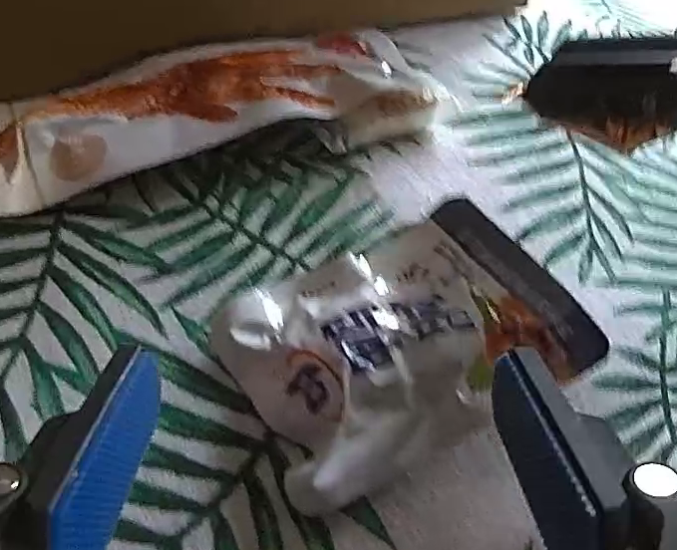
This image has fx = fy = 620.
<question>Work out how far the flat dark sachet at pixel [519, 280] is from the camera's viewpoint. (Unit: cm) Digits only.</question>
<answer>15.7</answer>
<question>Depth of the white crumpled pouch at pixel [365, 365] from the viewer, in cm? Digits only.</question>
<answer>13.5</answer>
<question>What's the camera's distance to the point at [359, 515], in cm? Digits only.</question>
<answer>13.1</answer>
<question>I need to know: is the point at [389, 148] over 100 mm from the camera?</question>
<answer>Yes.</answer>
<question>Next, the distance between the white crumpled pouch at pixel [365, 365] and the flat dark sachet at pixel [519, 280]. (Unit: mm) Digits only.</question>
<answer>50</answer>
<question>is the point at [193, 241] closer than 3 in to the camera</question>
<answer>No.</answer>
